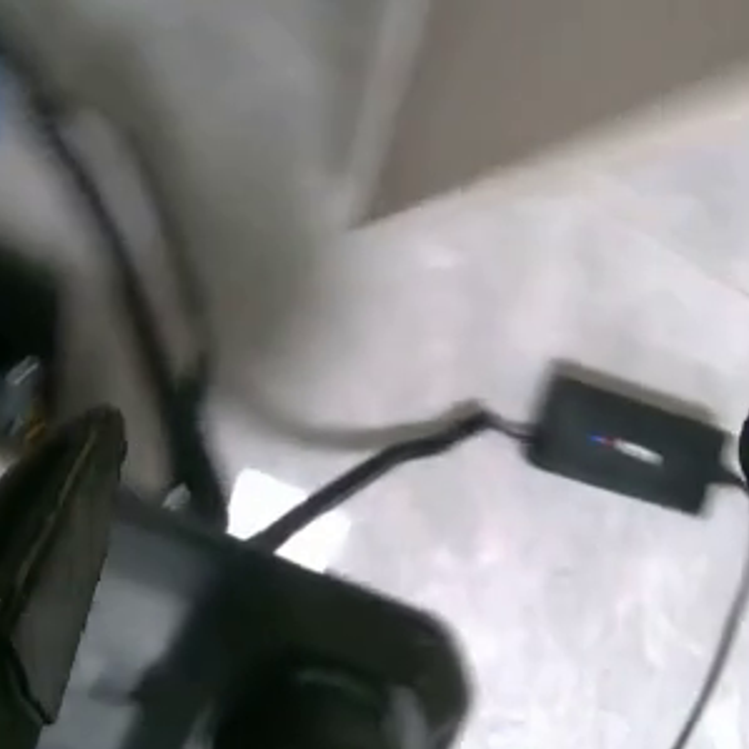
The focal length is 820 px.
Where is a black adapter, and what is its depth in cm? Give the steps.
Location: (617, 442)
Edge pixels: (620, 491), (648, 401)
Span in pixels = √((648 - 620)² + (491 - 401)²) = 94 px
Physical span ≈ 9.6 cm
Distance = focal length × physical span / span in pixels = 820 × 9.6 / 94 = 83.7 cm
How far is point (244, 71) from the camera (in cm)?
74.1
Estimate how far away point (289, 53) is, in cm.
74.4
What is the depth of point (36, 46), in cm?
71.0
